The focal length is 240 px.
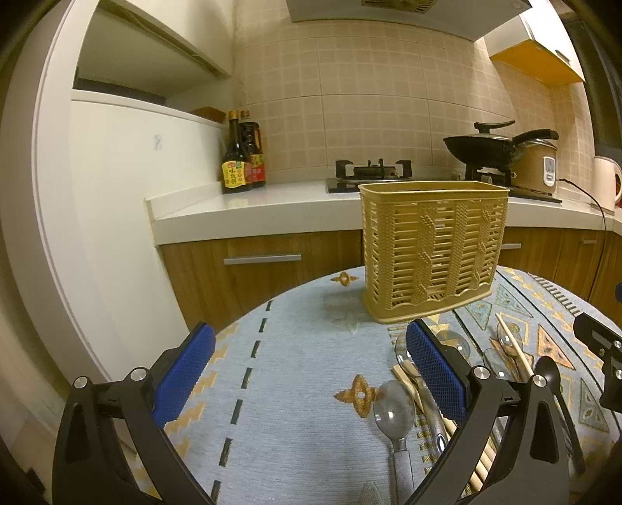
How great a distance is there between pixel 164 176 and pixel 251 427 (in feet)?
1.637

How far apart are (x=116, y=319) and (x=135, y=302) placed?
0.057m

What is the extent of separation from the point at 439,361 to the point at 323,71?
1.034 m

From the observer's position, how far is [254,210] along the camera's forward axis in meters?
0.375

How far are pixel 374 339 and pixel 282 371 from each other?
9.9cm

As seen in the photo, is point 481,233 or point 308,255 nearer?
point 481,233

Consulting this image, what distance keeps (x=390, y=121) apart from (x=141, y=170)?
0.880 meters

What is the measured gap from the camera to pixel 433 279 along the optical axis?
236 mm

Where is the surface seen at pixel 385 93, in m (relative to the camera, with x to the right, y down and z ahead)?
(0.300, -0.664, 0.767)

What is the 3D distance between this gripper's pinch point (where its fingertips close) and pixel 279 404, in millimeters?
101

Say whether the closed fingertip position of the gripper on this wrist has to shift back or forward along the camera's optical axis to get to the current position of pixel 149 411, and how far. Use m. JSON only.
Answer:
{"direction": "back", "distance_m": 0.085}

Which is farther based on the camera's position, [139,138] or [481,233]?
[139,138]

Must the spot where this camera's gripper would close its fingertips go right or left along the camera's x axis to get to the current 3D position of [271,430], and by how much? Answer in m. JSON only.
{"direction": "left", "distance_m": 0.030}

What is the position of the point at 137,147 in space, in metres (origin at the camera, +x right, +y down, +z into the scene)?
(-0.330, -0.211, 0.329)

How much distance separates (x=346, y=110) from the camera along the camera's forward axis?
31.76 inches

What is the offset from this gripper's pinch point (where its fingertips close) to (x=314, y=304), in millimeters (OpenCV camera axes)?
(5, 27, 178)

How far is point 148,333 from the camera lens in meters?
0.358

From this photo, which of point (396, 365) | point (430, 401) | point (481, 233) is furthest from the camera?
point (481, 233)

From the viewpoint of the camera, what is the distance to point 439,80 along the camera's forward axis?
0.712 metres

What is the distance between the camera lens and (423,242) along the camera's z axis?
217 millimetres

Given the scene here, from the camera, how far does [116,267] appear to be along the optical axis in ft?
0.975

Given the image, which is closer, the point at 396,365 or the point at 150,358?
the point at 396,365

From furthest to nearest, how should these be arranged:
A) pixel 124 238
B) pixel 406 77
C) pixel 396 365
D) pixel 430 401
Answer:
1. pixel 406 77
2. pixel 124 238
3. pixel 396 365
4. pixel 430 401

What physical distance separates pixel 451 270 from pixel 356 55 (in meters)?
0.968

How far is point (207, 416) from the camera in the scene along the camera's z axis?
0.158m

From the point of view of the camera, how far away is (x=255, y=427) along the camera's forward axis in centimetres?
15.1

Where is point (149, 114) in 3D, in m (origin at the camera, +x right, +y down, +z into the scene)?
(-0.334, -0.296, 0.342)
